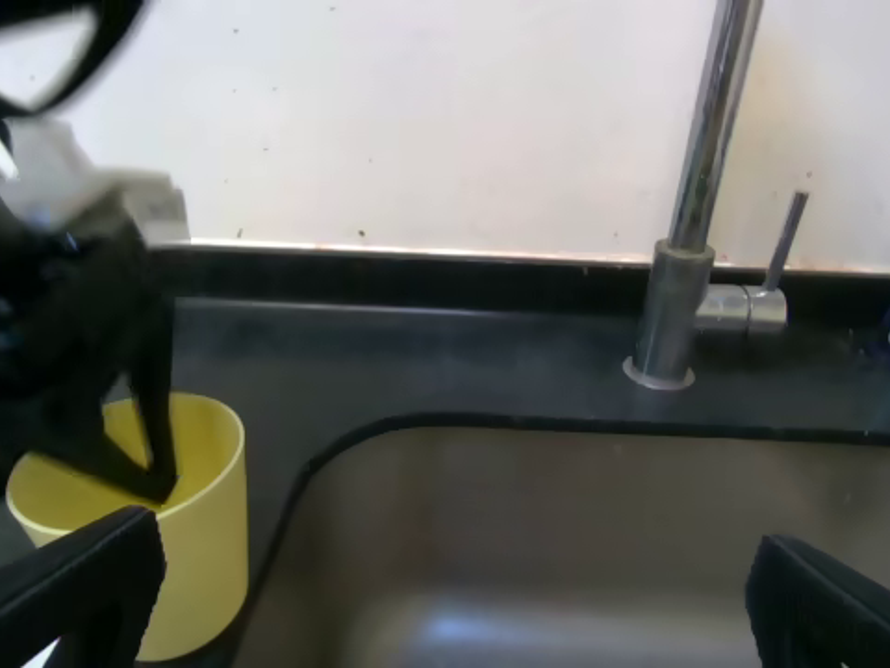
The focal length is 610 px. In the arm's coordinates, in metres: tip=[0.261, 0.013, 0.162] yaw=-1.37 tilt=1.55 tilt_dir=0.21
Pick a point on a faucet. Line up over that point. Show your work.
Faucet: pixel (690, 305)
Going straight down, the gripper lands: below the picture
Offset right in the picture ~ 0.139 m
Offset up in the picture ~ 0.276 m
Picture right, in the arm's axes = (cos(yaw), sin(yaw)) = (cos(-1.37), sin(-1.37)) = (0.199, -0.980)
Picture up, in the arm's axes = (-sin(yaw), cos(yaw)) = (0.980, 0.199)
Move = offset right * picture right + offset up * picture up = 0.139 * (0.199, -0.980) + 0.276 * (0.980, 0.199) = (0.298, -0.081) m
New position = tip + move = (0.261, 0.013) + (0.298, -0.081) = (0.559, -0.068) m
Distance to move = sqrt(0.298**2 + (-0.081)**2) = 0.309 m
Lined up already (within 0.02 m)? 0.309 >= 0.02, so no
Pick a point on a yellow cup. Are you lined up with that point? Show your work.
Yellow cup: pixel (60, 500)
Going straight down, the gripper lands: below the picture
Offset right in the picture ~ -0.148 m
Offset up in the picture ~ 0.091 m
Picture right, in the arm's axes = (cos(yaw), sin(yaw)) = (cos(-1.37), sin(-1.37)) = (0.199, -0.980)
Picture up, in the arm's axes = (-sin(yaw), cos(yaw)) = (0.980, 0.199)
Move = offset right * picture right + offset up * picture up = -0.148 * (0.199, -0.980) + 0.091 * (0.980, 0.199) = (0.060, 0.163) m
New position = tip + move = (0.261, 0.013) + (0.060, 0.163) = (0.321, 0.176) m
Distance to move = sqrt(0.060**2 + 0.163**2) = 0.174 m
Lined up (within 0.02 m)? 0.174 >= 0.02, so no
